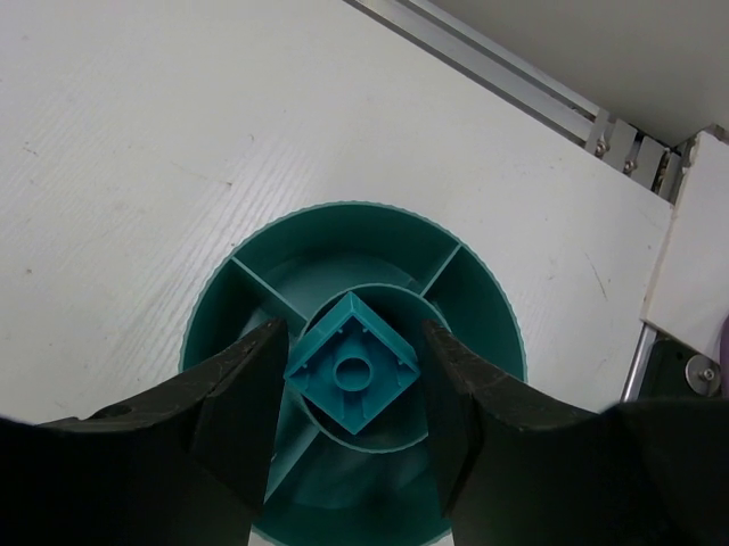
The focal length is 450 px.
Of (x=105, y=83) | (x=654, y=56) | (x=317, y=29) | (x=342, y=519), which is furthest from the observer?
(x=654, y=56)

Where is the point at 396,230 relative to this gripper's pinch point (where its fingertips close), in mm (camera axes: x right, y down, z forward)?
(20, -41, 72)

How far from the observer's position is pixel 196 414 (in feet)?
0.249

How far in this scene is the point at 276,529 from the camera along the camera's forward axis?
0.563 ft

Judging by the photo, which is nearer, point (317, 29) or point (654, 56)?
point (317, 29)

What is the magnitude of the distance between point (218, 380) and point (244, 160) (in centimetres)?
23.1

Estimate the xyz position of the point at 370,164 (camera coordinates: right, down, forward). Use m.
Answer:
(0.002, -0.081, 0.313)

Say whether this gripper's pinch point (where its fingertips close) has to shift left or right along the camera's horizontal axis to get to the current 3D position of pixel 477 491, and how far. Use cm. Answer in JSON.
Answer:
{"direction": "right", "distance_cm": 2.4}

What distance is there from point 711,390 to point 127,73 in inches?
18.29

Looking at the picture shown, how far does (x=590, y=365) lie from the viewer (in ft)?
1.031

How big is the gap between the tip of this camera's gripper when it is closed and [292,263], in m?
0.113

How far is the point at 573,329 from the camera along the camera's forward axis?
0.318 m

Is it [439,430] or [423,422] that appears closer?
[439,430]

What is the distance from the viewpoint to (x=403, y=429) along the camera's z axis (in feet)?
0.558

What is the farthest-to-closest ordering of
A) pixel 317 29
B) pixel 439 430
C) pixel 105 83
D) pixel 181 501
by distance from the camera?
pixel 317 29
pixel 105 83
pixel 439 430
pixel 181 501

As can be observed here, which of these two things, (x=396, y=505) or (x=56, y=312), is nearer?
(x=396, y=505)

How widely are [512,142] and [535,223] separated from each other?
0.219 ft

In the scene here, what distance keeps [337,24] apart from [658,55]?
10.08 inches

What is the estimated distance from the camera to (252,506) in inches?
4.34

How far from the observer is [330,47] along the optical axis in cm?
32.9

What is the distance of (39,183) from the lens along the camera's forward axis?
0.864ft

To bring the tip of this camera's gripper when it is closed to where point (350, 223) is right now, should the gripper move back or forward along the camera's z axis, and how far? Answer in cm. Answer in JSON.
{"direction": "forward", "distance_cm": 6.8}

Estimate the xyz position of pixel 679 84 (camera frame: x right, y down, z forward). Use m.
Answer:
(0.258, -0.161, 0.365)

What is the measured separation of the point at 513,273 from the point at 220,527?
0.271m

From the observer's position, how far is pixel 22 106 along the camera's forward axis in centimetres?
27.1

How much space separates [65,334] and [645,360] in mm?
383

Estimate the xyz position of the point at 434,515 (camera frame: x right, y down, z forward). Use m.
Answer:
(0.029, 0.103, 0.192)
